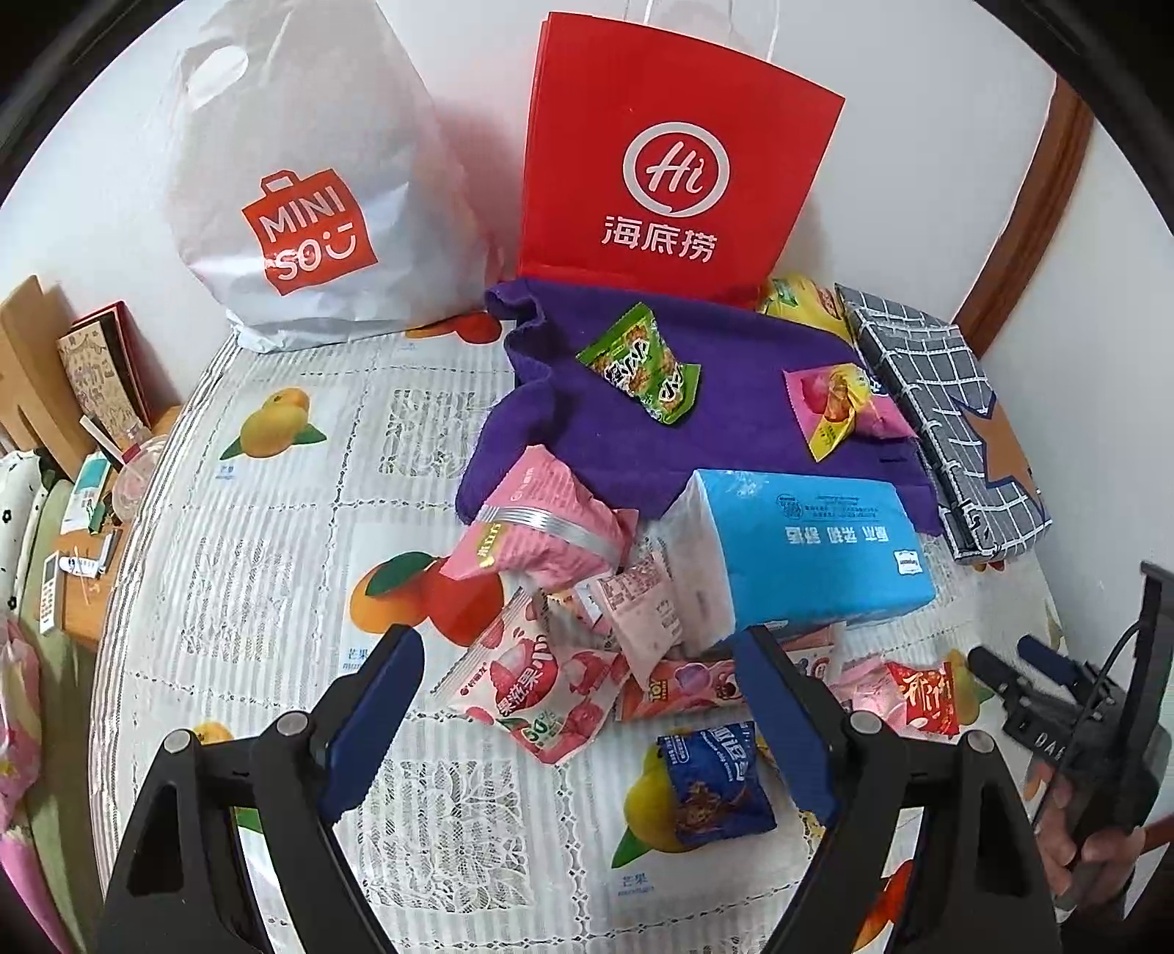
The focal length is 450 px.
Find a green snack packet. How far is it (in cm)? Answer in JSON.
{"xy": [633, 359], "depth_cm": 29.8}
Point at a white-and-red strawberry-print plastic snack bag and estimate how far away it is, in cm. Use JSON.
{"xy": [548, 693], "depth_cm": 18.2}
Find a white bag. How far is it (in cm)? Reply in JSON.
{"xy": [320, 213], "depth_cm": 22.0}
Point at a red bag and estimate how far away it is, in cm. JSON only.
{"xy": [674, 153], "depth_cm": 25.3}
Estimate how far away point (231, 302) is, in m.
0.251
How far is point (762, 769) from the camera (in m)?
0.193
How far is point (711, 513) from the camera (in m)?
0.209
